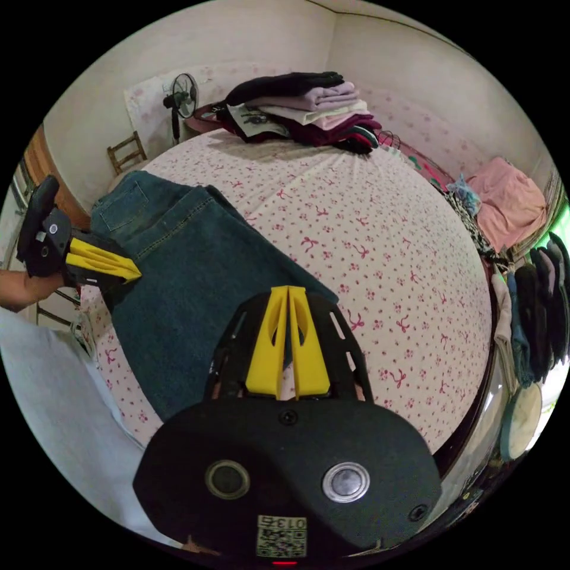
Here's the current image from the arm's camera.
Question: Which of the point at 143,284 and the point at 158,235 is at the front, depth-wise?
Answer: the point at 143,284

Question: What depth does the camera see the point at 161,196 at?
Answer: 276 millimetres

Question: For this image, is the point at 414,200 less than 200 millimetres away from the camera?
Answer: no

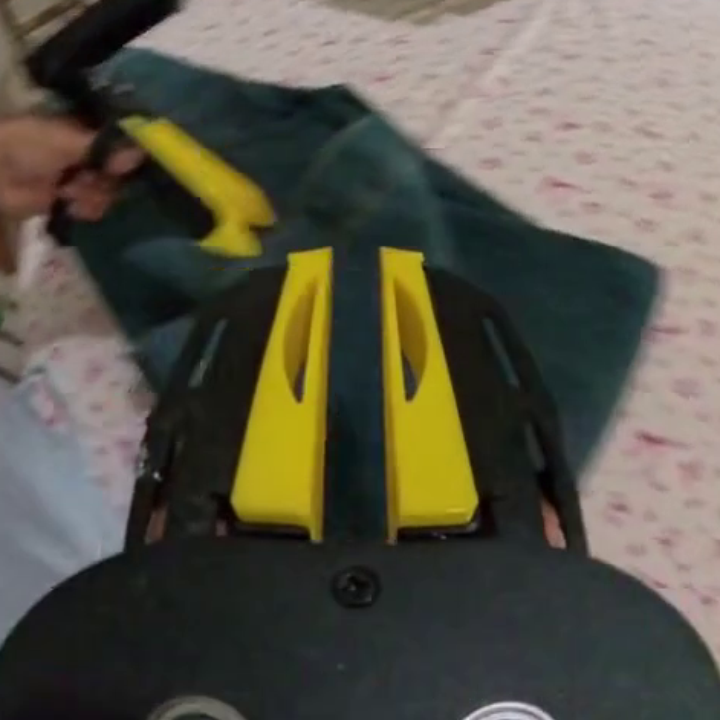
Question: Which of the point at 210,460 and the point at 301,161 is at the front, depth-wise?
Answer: the point at 210,460

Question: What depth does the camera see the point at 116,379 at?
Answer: 308 millimetres

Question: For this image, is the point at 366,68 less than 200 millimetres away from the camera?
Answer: no

